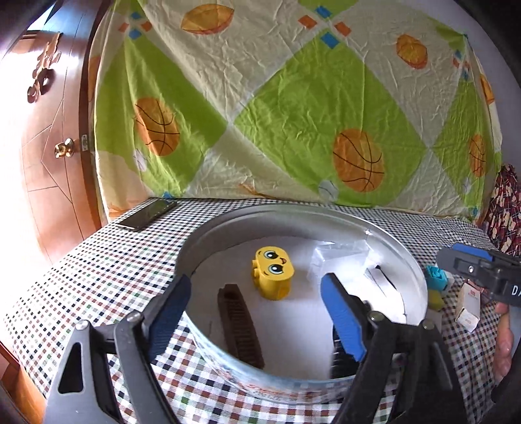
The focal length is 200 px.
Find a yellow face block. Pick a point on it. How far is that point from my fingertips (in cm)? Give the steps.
Where the fingertips would meet: at (254, 274), depth ≈ 13.1 cm
Yellow face block: at (272, 273), depth ≈ 20.7 cm
Forward = object depth − fingertip depth = 20.7 − 13.1 = 7.6 cm
Right of the fingertips ≈ 1.9 cm
Down from the fingertips ≈ 1.8 cm
Total distance = √(forward² + right² + down²) = √(7.6² + 1.9² + 1.8²) = 8.0 cm
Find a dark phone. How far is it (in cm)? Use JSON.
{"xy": [145, 215], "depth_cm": 41.1}
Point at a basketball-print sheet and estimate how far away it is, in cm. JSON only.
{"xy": [342, 102], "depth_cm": 36.8}
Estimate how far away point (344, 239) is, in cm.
30.0
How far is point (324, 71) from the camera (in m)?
0.340
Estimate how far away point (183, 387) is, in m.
0.115
